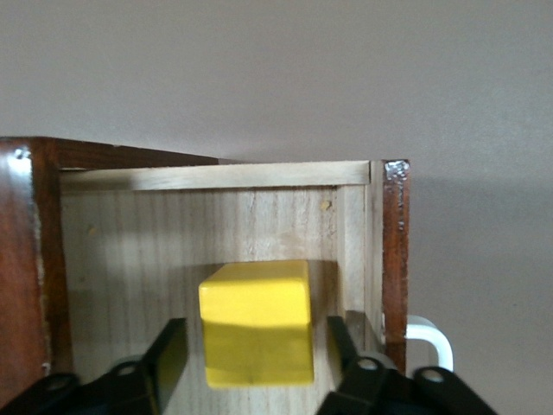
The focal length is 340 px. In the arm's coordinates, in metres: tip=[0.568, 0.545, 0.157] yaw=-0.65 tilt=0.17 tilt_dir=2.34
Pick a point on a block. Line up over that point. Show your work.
Block: at (256, 322)
Where the gripper would land: (256, 330)
Gap right in the picture: about 0.004 m
Gap up in the picture: about 0.012 m
Picture right, in the arm's axes = (cos(yaw), sin(yaw)) = (cos(-0.65), sin(-0.65)) = (0.796, -0.605)
Picture up, in the arm's axes = (-sin(yaw), cos(yaw)) = (0.605, 0.796)
Move = gap right * picture right + gap up * picture up = 0.004 * (0.796, -0.605) + 0.012 * (0.605, 0.796) = (0.010, 0.007) m
Goal = tip + move = (0.568, 0.545) + (0.010, 0.007) = (0.578, 0.552) m
Length of the move = sqrt(0.010^2 + 0.007^2) = 0.012 m
Already lined up (within 0.02 m)? 0.012 < 0.02, so yes
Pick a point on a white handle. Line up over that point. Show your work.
White handle: at (429, 334)
Where the gripper would land: (256, 330)
Gap right in the picture: about 0.083 m
Gap up in the picture: about -0.001 m
Picture right, in the arm's axes = (cos(yaw), sin(yaw)) = (cos(-0.65), sin(-0.65)) = (0.796, -0.605)
Picture up, in the arm's axes = (-sin(yaw), cos(yaw)) = (0.605, 0.796)
Move = gap right * picture right + gap up * picture up = 0.083 * (0.796, -0.605) + (-0.001) * (0.605, 0.796) = (0.065, -0.051) m
Goal = tip + move = (0.568, 0.545) + (0.065, -0.051) = (0.633, 0.494) m
Length of the move = sqrt(0.065^2 + (-0.051)^2) = 0.083 m
Already lined up (within 0.02 m)? 0.083 >= 0.02, so no
